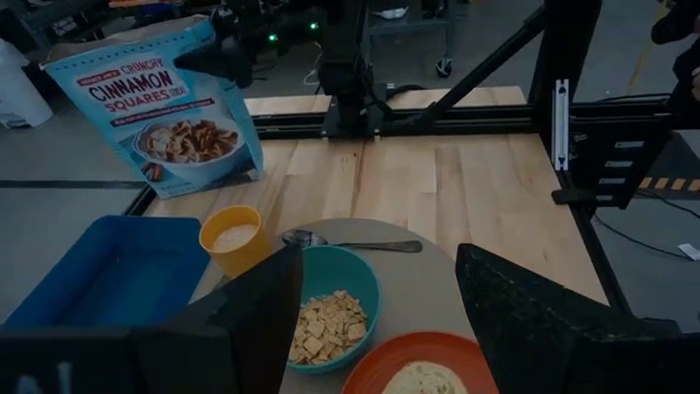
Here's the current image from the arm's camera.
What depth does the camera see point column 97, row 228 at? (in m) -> 0.550 m
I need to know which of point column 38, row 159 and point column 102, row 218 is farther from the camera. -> point column 38, row 159
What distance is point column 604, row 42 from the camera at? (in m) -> 2.717 m
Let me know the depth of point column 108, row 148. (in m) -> 2.572 m
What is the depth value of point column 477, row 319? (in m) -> 0.092 m
